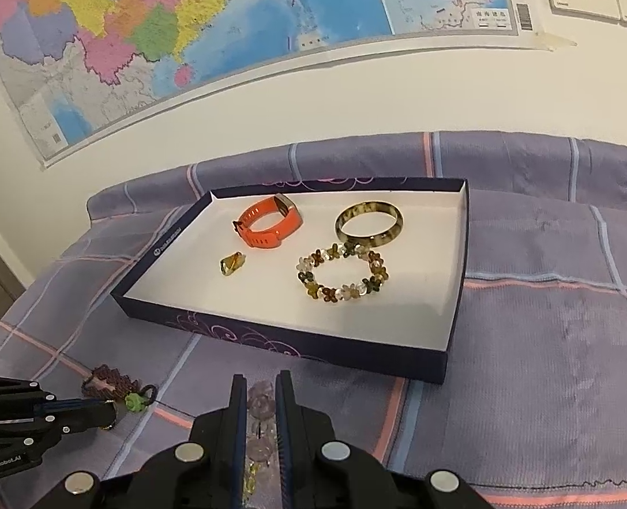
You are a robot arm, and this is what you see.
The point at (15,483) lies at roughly 0.17 m from the camera.
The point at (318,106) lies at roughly 0.40 m from the camera.
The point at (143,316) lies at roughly 0.29 m from the camera.
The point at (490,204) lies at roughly 0.30 m from the camera.
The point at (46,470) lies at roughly 0.18 m from the camera.
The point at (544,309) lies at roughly 0.20 m from the camera.
